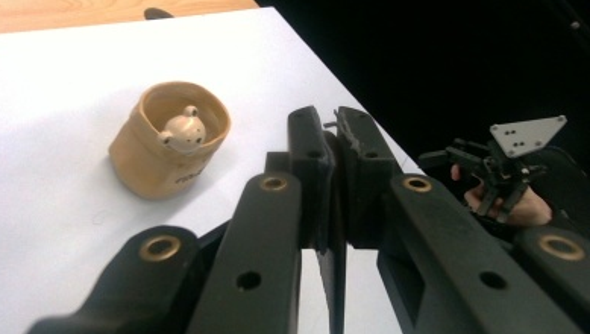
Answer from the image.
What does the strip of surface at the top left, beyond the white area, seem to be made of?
It seems to be made of light-coloured wood.
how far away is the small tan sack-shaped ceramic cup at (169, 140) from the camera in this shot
22.8 cm.
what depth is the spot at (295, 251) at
6.2 cm.
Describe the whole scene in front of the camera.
A small tan pot with a little round-eared animal head inside it sits on a white surface, with a strip of wood visible behind. The black jaws of a gripper reach in from the bottom of the view. On the right, against a dark background, a hand holds a black mechanical device with a pale metal plate.
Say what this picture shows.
A black gripper points over a white surface where a small tan pot holds a little animal figure, while a person's hand holds a mechanical device off to the right.
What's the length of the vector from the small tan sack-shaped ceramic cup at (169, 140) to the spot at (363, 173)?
17.7 cm.
